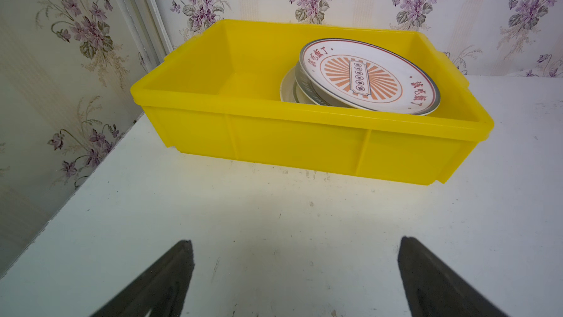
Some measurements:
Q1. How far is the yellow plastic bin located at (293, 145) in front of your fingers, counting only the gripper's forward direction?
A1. 142 millimeters

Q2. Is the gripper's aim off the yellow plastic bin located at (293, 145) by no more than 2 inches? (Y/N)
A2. Y

